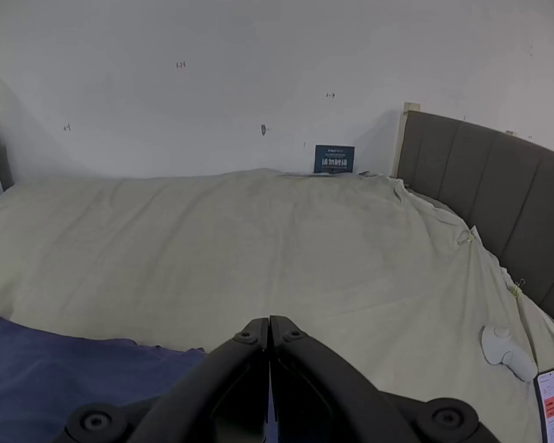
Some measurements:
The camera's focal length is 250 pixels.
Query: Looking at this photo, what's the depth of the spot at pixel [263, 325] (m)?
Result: 0.102 metres
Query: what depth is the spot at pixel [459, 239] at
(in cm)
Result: 51.3 centimetres
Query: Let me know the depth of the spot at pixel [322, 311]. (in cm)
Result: 37.4 centimetres
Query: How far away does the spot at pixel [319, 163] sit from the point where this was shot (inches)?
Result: 41.4 inches
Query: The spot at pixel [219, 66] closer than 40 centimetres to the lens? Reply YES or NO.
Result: NO
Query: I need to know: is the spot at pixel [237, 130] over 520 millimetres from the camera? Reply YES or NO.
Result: YES
